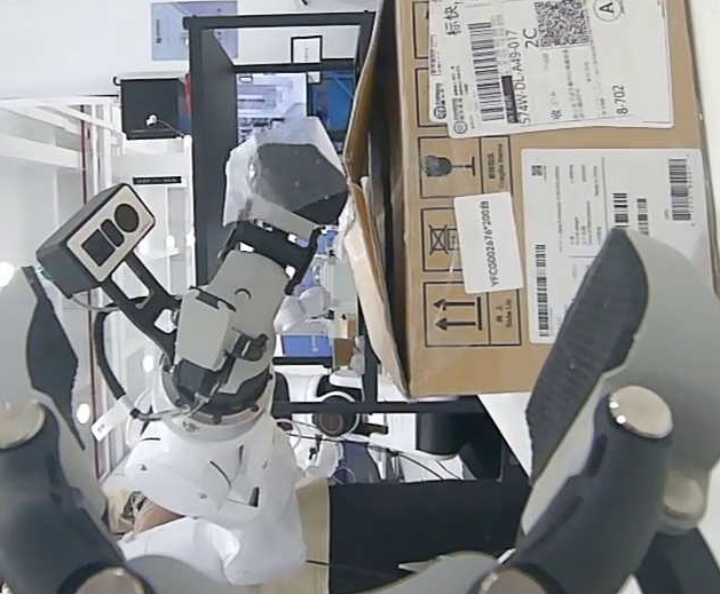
Ranking the spot at pixel (222, 97) and the spot at pixel (435, 131) by depth, the farther comes out as the spot at pixel (222, 97).
The distance from the spot at pixel (638, 322) to the spot at pixel (408, 61) is 24 cm.
The range from the camera to the spot at pixel (619, 547) is 7 cm.
Between the spot at pixel (615, 111) and the spot at pixel (552, 404), the object deeper in the scene is the spot at pixel (615, 111).
The estimated depth of the spot at pixel (408, 61) from the camera is 29 cm.
From the lens, the spot at pixel (638, 322) is about 8 cm away.
Measured in 3D, the distance from the spot at pixel (222, 97) to the spot at pixel (615, 111) is 101 cm.
